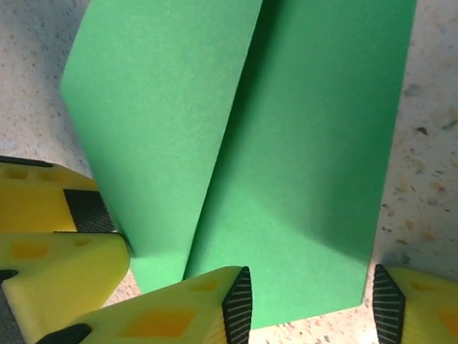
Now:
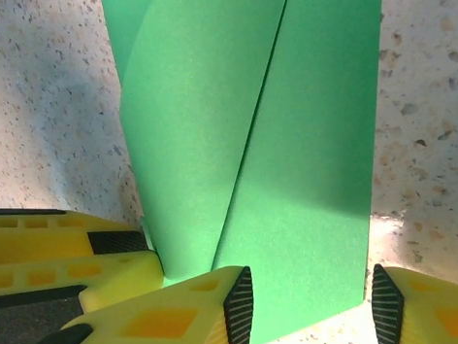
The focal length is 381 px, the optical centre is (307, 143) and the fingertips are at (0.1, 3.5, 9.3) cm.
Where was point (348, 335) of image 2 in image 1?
[325, 328]
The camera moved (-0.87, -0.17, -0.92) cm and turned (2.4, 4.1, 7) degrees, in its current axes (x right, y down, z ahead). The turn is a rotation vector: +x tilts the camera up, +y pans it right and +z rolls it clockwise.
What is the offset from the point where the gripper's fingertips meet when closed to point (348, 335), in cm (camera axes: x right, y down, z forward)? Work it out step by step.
Match in image 1: (325, 328)
Lens distortion: small
Corrected for the turn = (325, 328) rotated by (-2.4, -4.1, -7) degrees = (322, 346)
Disparity in x = 322 - 348 = -26 px
Pixels from centre = 322 - 307 = 15 px
Depth = (focal length · move right - pixels from centre · move ahead) / disparity = (381 · (-0.87) - 15 · (-0.92)) / (-26) = (-331.47 - (-13.8)) / (-26) = -317.67 / (-26) = 12.2 cm
Right of the camera = (x - centre x) · depth / focal length = (348 - 307) · 12.2 / 381 = 1.3 cm
Down from the camera = (y - centre y) · depth / focal length = (335 - 143) · 12.2 / 381 = 6.1 cm
Offset = (right, down, depth) - fingertips = (1.3, 6.1, 12.2) - (0.1, 3.5, 9.3) = (1.2, 2.6, 2.9) cm
Would the fingertips close on that exact spot? no
